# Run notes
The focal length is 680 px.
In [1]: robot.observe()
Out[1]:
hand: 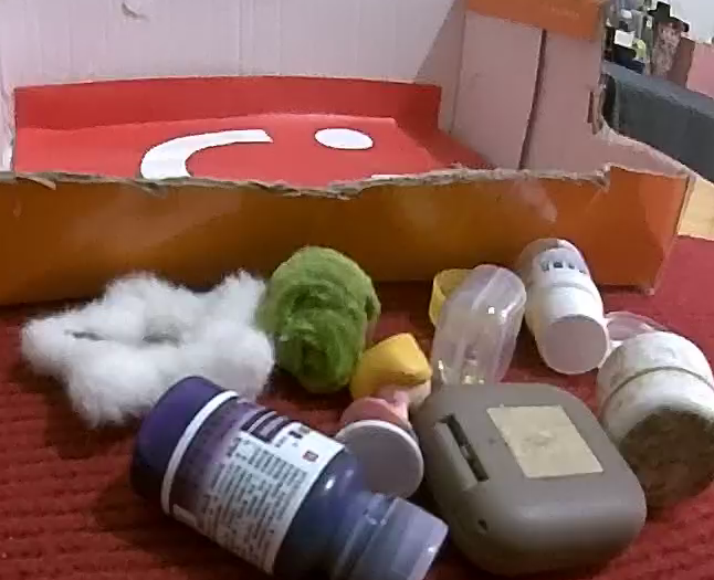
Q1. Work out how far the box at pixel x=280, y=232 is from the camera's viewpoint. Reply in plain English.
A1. About 19.5 cm from the camera.

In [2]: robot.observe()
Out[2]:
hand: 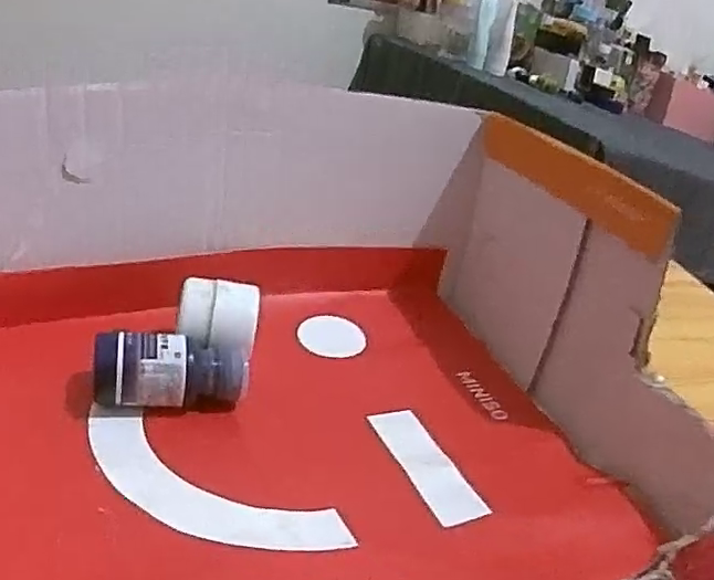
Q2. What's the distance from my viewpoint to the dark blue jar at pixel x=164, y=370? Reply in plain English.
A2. Approximately 23.7 cm.

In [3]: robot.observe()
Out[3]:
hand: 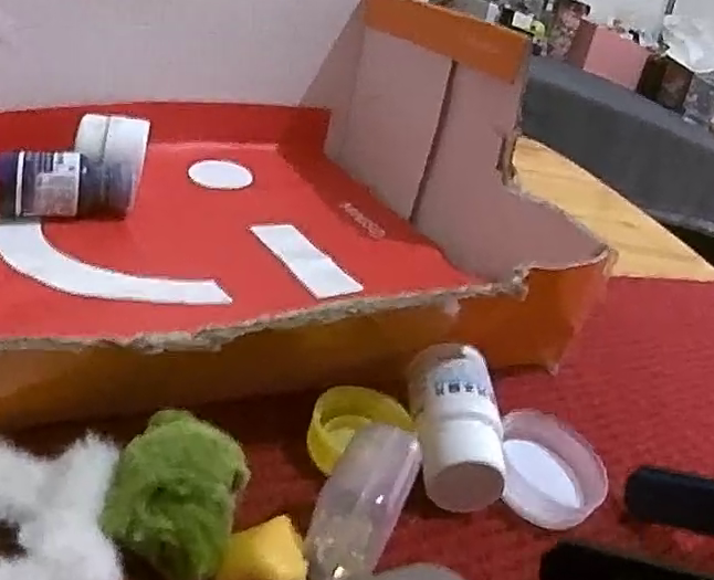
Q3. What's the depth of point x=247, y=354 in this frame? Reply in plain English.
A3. About 16.6 cm from the camera.

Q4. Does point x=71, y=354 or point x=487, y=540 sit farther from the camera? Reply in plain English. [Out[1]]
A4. That's point x=71, y=354.

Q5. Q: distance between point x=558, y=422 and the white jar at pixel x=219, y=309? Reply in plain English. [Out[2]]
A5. Straight line: 16.1 cm.

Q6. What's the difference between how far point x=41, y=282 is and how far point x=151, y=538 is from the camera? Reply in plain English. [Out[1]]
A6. Close to 6.0 cm.

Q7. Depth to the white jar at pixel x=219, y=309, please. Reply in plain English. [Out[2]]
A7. About 26.4 cm.

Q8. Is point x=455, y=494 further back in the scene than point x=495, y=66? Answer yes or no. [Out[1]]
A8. No.

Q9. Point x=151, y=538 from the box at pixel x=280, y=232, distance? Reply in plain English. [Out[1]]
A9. About 9.9 cm, straight-line.

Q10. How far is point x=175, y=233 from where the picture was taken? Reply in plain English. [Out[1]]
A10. I'd say 18.4 cm.

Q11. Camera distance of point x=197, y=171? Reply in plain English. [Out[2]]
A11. It's 29.5 cm away.

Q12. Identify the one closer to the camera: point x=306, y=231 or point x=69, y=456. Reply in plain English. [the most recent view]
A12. Point x=69, y=456 is the nearer one.

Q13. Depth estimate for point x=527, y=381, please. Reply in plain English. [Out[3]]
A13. It's about 26.1 cm away.

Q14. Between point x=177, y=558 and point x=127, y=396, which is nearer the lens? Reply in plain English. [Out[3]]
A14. Point x=177, y=558 is closer to the camera.

